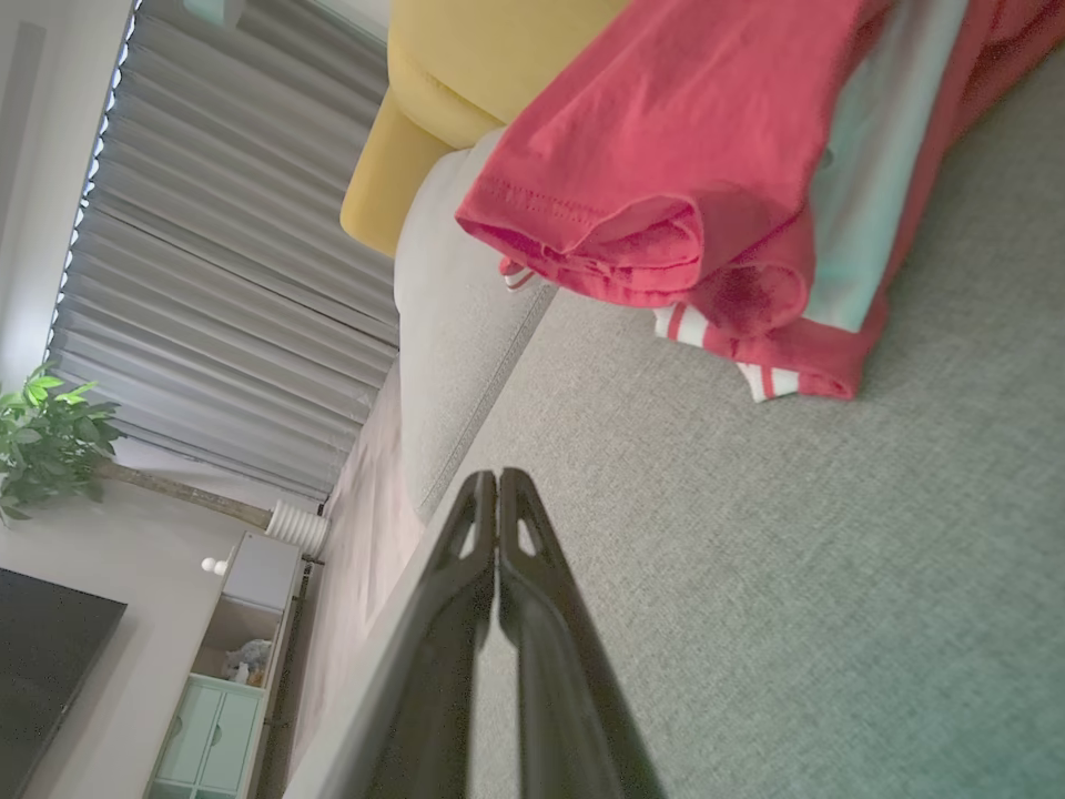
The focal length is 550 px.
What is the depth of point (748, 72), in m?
0.133
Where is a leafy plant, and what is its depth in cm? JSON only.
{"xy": [44, 436], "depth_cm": 281.5}
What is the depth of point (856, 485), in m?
0.135
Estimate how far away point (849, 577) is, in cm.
12.9
